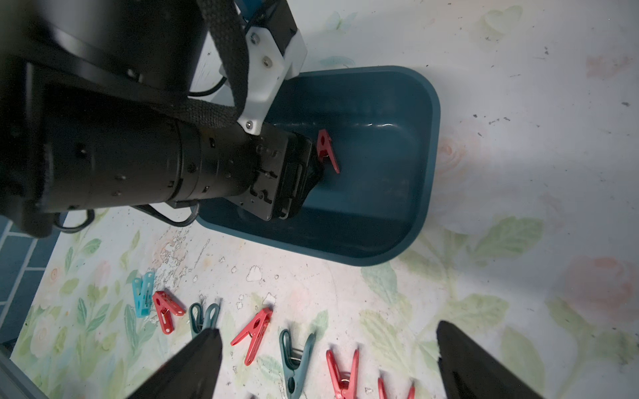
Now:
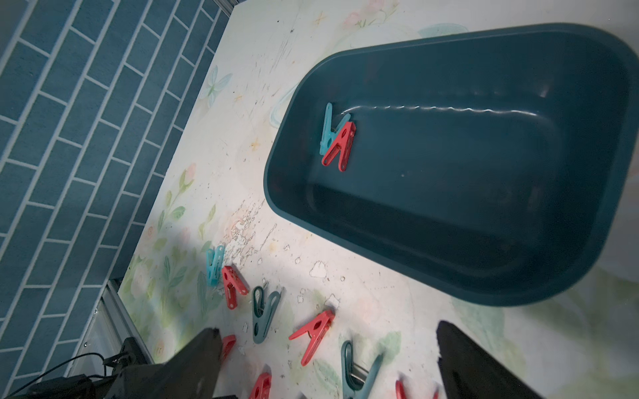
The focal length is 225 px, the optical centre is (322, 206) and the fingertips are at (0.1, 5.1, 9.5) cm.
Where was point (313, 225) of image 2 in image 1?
[246, 233]
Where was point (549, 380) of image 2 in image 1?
[427, 314]
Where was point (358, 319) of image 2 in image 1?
[293, 308]
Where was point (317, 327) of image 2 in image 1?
[257, 325]
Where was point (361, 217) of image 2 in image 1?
[288, 220]
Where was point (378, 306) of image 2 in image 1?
[308, 292]
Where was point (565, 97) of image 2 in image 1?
[411, 114]
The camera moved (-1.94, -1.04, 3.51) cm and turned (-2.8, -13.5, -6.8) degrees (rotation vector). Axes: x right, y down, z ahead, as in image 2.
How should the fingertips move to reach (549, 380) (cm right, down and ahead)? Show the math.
Match in image 1: (427, 314)
Lens distortion: small
Corrected for the turn = (427, 314) rotated by (2.8, 13.5, 6.8) degrees = (481, 332)
Parallax in x = 481 - 549 = -68 px
Pixels from centre = 481 - 322 = 159 px
Depth = (focal length · move right - pixels from centre · move ahead) / parallax = (225 · (-1.94) - 159 · 3.51) / (-68) = (-436.5 - 558.09) / (-68) = -994.59 / (-68) = 14.6 cm
Right of the camera ≈ 14.9 cm
Down from the camera ≈ 10.6 cm
Offset = (right, down, depth) - fingertips = (14.9, 10.6, 14.6) - (0.1, 5.1, 9.5) = (14.8, 5.5, 5.1) cm
Between the fingers? no
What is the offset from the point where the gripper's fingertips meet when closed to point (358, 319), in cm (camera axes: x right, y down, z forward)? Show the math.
Match in image 1: (293, 308)
Lens distortion: small
Corrected for the turn = (293, 308) rotated by (2.8, 13.5, 6.8) degrees = (335, 293)
Parallax in y = 293 - 319 = -26 px
Pixels from centre = 293 - 206 = 87 px
Depth = (focal length · move down - pixels from centre · move ahead) / parallax = (225 · (-1.04) - 87 · 3.51) / (-26) = (-234 - 305.37) / (-26) = -539.37 / (-26) = 20.7 cm
Right of the camera ≈ 3.4 cm
Down from the camera ≈ 9.7 cm
Offset = (right, down, depth) - fingertips = (3.4, 9.7, 20.7) - (0.1, 5.1, 9.5) = (3.3, 4.6, 11.2) cm
Between the fingers? no
